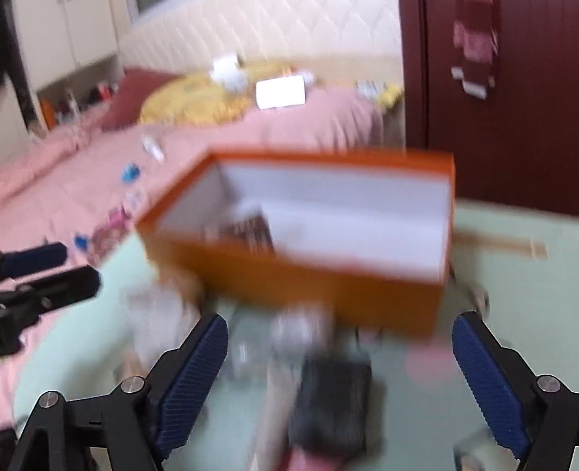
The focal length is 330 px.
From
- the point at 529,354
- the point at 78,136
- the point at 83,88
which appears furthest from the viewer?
the point at 83,88

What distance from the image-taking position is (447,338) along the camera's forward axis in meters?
0.20

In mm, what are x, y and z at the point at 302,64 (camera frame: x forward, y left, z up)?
(1036, -28, 588)

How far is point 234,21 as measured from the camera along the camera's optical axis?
1087mm

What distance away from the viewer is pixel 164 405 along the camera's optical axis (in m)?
0.07

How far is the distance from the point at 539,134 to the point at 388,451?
2.952 ft

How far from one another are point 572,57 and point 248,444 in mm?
960

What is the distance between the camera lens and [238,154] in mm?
321

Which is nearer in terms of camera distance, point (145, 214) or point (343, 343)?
point (343, 343)

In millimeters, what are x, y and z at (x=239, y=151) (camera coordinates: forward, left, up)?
(318, 51, 82)

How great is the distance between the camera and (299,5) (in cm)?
89.8

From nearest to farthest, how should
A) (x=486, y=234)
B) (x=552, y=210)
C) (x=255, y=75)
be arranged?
(x=486, y=234) < (x=552, y=210) < (x=255, y=75)

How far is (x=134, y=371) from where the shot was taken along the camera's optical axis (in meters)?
0.19

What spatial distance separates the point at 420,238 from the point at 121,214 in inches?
22.12

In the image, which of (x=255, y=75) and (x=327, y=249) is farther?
(x=255, y=75)

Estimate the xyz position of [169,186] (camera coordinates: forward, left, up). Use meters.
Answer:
(0.288, 0.111, 0.044)

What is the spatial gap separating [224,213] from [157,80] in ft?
4.10

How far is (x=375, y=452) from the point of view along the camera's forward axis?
15.3 cm

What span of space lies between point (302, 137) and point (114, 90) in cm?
189.6

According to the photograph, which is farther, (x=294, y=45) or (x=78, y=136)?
(x=78, y=136)

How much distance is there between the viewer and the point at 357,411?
14.8cm

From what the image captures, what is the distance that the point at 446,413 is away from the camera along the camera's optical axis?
0.16 m

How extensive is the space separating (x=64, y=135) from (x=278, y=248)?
1.55 metres
